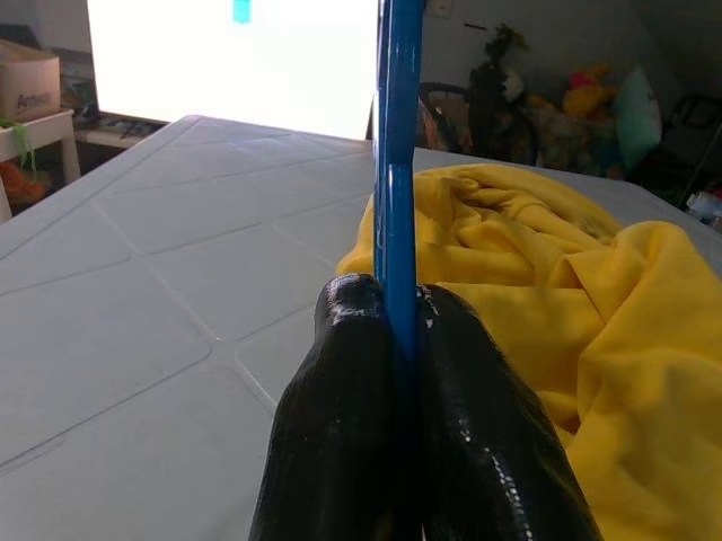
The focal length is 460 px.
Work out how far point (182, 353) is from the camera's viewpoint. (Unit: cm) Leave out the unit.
23.1
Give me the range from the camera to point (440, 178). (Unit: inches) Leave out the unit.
11.8
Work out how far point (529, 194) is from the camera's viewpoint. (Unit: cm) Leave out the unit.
30.1
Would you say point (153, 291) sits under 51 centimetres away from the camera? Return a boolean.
true
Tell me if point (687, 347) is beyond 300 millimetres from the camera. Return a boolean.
false
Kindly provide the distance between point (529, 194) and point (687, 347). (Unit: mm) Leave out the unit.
155
